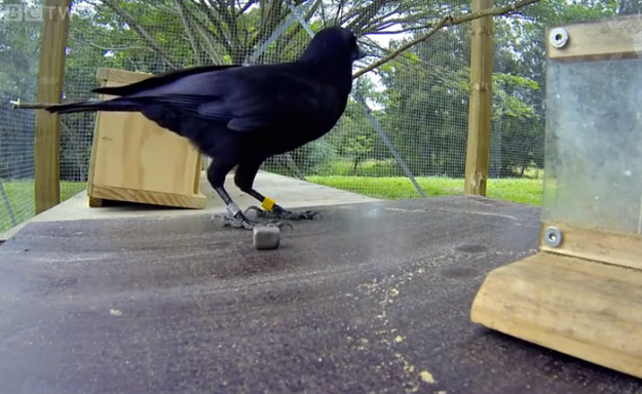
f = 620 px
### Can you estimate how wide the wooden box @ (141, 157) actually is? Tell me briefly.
Around 5.6in across.

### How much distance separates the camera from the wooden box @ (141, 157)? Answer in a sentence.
That's 33.0in.

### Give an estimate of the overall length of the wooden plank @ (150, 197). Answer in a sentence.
It comes to about 6.0in.

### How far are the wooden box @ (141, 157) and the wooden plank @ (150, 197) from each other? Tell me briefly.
approx 2.2in

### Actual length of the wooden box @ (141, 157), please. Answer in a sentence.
My estimate is 8.6in.

